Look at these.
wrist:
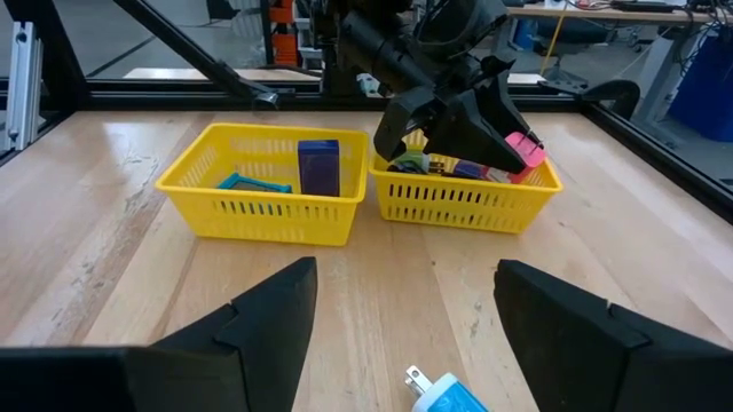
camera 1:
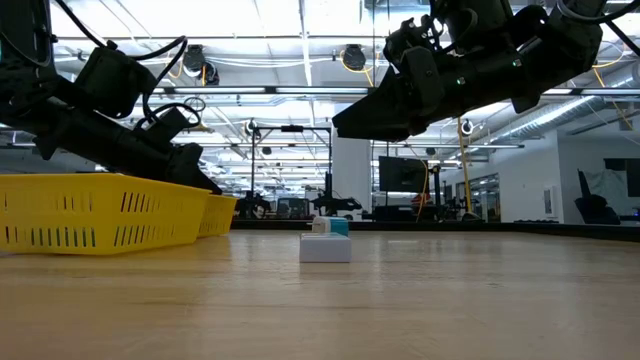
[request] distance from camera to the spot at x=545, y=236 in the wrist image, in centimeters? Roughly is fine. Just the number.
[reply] 32
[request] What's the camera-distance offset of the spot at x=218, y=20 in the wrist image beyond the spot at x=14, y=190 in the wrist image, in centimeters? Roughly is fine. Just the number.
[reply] 295
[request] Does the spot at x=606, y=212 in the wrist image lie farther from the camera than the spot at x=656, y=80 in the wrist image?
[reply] no
